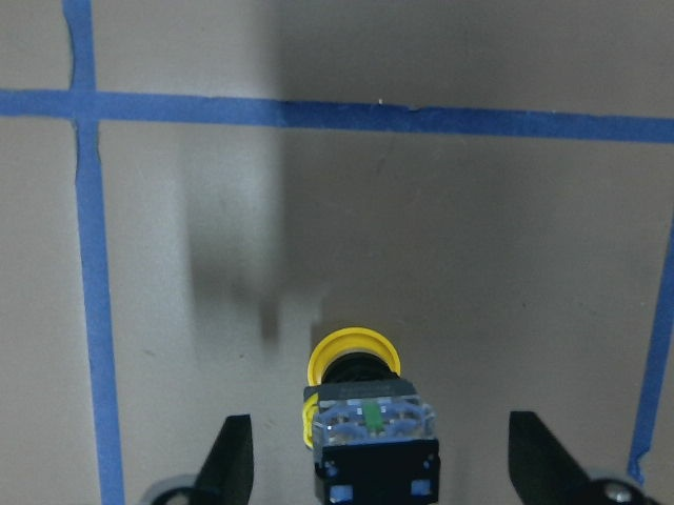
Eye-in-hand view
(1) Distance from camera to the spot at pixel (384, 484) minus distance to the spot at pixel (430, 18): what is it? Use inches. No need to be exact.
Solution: -2 inches.
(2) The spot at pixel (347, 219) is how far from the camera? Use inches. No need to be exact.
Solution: 8 inches.
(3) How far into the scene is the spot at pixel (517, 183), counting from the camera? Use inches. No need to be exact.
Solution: 8 inches.
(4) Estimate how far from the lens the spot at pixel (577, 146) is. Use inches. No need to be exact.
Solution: 8 inches.
